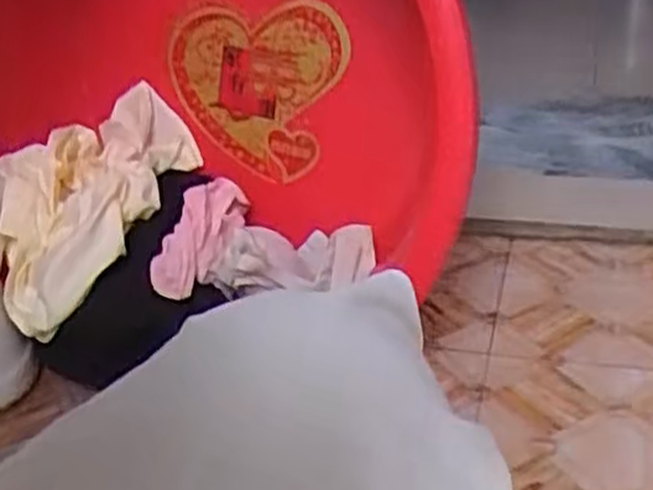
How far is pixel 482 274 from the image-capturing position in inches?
45.93

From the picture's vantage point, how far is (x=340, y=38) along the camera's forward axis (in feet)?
3.259

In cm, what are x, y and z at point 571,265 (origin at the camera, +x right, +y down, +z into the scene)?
(33.5, 2.8, 118.6)

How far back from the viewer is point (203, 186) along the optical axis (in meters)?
0.997

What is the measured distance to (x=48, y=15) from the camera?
1.073 meters

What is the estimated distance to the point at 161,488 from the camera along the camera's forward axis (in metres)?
0.296

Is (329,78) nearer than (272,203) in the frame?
Yes

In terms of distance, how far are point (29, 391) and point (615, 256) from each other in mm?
779

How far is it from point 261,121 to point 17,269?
337mm

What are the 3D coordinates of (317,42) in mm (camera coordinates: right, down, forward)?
(-11, -236, 1002)

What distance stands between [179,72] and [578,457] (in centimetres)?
65.6

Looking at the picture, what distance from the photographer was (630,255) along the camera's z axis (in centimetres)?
118.8

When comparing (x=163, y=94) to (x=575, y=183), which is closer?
(x=163, y=94)

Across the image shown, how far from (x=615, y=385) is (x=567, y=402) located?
66 millimetres

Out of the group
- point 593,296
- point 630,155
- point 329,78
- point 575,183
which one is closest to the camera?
point 329,78

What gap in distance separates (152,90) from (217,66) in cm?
9.0

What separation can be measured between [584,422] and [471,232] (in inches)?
15.34

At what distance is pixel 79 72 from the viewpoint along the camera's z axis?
3.673 ft

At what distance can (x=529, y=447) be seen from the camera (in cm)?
89.6

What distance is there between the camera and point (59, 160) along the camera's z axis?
1010mm

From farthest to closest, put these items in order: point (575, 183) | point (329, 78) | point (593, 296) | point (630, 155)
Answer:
point (630, 155), point (575, 183), point (593, 296), point (329, 78)

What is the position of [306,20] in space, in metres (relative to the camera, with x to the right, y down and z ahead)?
(-0.023, -0.257, 0.985)

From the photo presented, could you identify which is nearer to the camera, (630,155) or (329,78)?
(329,78)
